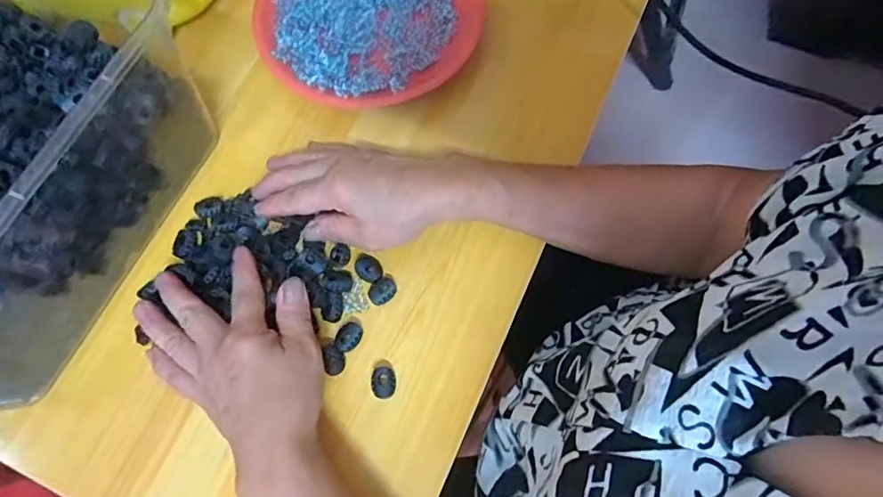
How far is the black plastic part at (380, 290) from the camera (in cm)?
39.1
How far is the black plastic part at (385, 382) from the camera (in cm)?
37.1
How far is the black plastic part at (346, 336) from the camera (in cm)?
37.9
